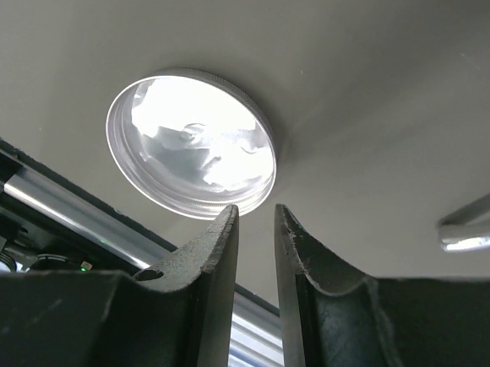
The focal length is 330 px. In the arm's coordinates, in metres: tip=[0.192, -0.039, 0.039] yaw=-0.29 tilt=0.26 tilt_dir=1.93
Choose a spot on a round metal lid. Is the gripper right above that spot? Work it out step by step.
Round metal lid: pixel (190, 138)
Spot straight below the gripper: (265, 175)
Offset right in the image ≈ -0.039 m
Offset up in the image ≈ 0.015 m
Image right, in the arm's axes = (cos(yaw), sin(yaw)) = (cos(-0.29), sin(-0.29)) = (0.958, -0.286)
Image up, in the arm's axes = (-sin(yaw), cos(yaw)) = (0.286, 0.958)
Move = offset right · image right + offset up · image up = -0.039 · (0.958, -0.286) + 0.015 · (0.286, 0.958) = (-0.033, 0.026) m
New position = tip + move = (0.192, -0.039) + (-0.033, 0.026) = (0.159, -0.013) m
Length of the move = √((-0.033)² + 0.026²) = 0.042 m
Lined up (within 0.02 m)? 0.042 ≥ 0.02, so no
